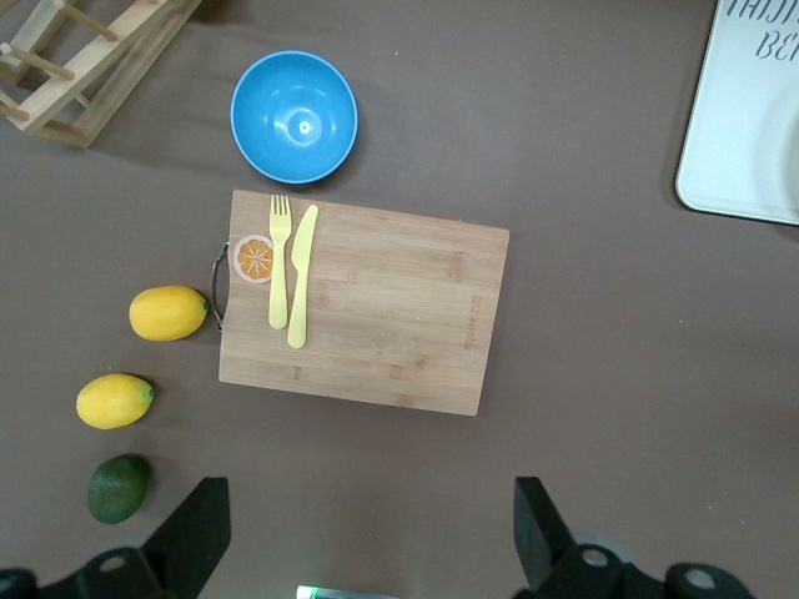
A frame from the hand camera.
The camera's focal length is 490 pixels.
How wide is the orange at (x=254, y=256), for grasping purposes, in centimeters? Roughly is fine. 5
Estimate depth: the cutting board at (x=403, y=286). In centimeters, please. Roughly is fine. 59
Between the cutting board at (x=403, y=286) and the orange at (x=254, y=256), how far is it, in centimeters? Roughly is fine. 18
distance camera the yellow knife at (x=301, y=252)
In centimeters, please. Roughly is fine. 57
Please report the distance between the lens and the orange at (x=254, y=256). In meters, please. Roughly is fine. 0.57
